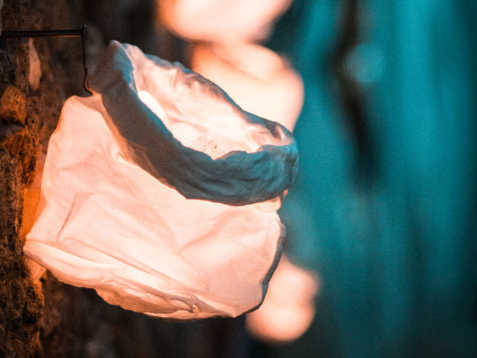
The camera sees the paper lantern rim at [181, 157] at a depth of 358 millimeters.
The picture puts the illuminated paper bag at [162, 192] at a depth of 396 millimeters.
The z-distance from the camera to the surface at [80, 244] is 399 millimeters.
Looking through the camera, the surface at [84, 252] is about 400 millimeters away.
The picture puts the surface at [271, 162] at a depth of 378 millimeters.
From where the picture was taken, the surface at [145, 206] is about 399 millimeters away.
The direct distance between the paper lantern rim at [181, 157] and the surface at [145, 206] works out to 52 millimeters.
